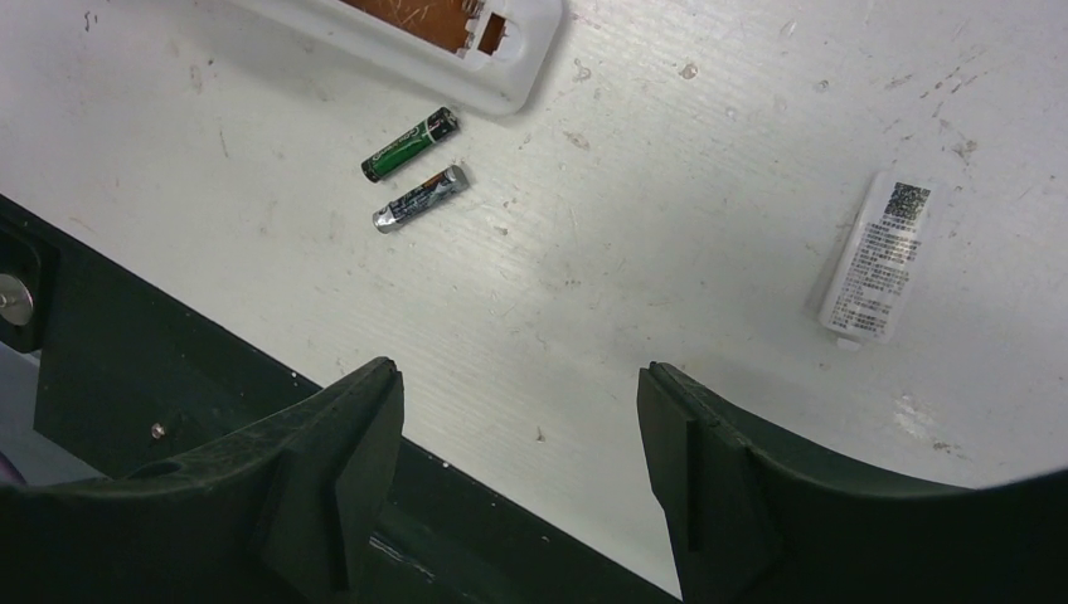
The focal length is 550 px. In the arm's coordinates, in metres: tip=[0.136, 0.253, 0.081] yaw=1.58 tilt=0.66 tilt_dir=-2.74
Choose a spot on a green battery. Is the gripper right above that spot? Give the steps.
Green battery: pixel (438, 125)
Going straight down, the gripper lands at: (575, 298)
Offset right in the picture ≈ -0.053 m
Offset up in the picture ≈ 0.066 m
Picture right, in the arm's axes = (cos(yaw), sin(yaw)) = (cos(1.58), sin(1.58)) = (-0.009, 1.000)
Picture up, in the arm's axes = (-sin(yaw), cos(yaw)) = (-1.000, -0.009)
Move = offset right * picture right + offset up * picture up = -0.053 * (-0.009, 1.000) + 0.066 * (-1.000, -0.009) = (-0.066, -0.054) m
New position = tip + move = (0.136, 0.253) + (-0.066, -0.054) = (0.070, 0.199) m
Distance to move = sqrt((-0.066)^2 + (-0.054)^2) = 0.085 m
Lined up (within 0.02 m)? 0.085 >= 0.02, so no
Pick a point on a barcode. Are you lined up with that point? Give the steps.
Barcode: pixel (906, 204)
Going straight down, the gripper lands at: (575, 298)
Offset right in the picture ≈ 0.110 m
Offset up in the picture ≈ 0.041 m
Picture right, in the arm's axes = (cos(yaw), sin(yaw)) = (cos(1.58), sin(1.58)) = (-0.009, 1.000)
Picture up, in the arm's axes = (-sin(yaw), cos(yaw)) = (-1.000, -0.009)
Move = offset right * picture right + offset up * picture up = 0.110 * (-0.009, 1.000) + 0.041 * (-1.000, -0.009) = (-0.042, 0.110) m
New position = tip + move = (0.136, 0.253) + (-0.042, 0.110) = (0.094, 0.363) m
Distance to move = sqrt((-0.042)^2 + 0.110^2) = 0.118 m
Lined up (within 0.02 m)? 0.118 >= 0.02, so no
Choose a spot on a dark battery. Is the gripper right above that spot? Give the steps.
Dark battery: pixel (446, 183)
Going straight down, the gripper lands at: (575, 298)
Offset right in the picture ≈ -0.050 m
Offset up in the picture ≈ 0.045 m
Picture right, in the arm's axes = (cos(yaw), sin(yaw)) = (cos(1.58), sin(1.58)) = (-0.009, 1.000)
Picture up, in the arm's axes = (-sin(yaw), cos(yaw)) = (-1.000, -0.009)
Move = offset right * picture right + offset up * picture up = -0.050 * (-0.009, 1.000) + 0.045 * (-1.000, -0.009) = (-0.045, -0.050) m
New position = tip + move = (0.136, 0.253) + (-0.045, -0.050) = (0.091, 0.203) m
Distance to move = sqrt((-0.045)^2 + (-0.050)^2) = 0.067 m
Lined up (within 0.02 m)? 0.067 >= 0.02, so no
